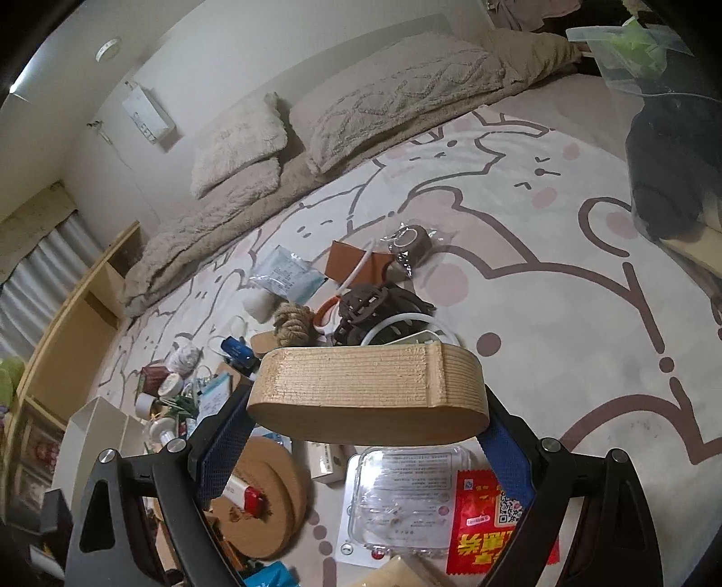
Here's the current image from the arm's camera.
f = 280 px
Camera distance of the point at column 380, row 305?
approximately 22.2 cm
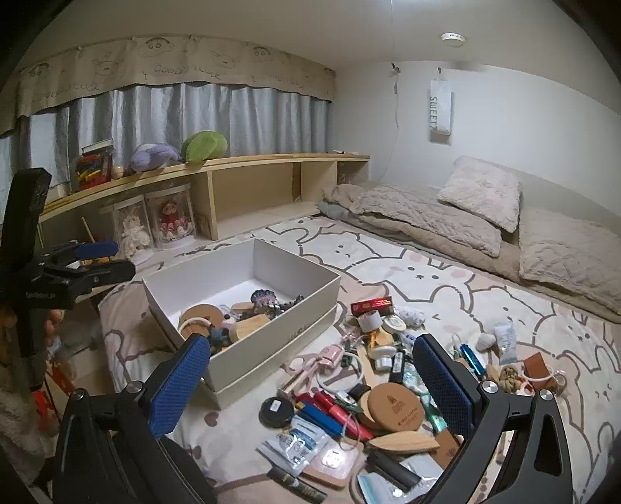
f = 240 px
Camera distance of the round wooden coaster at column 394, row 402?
approximately 29.9 cm
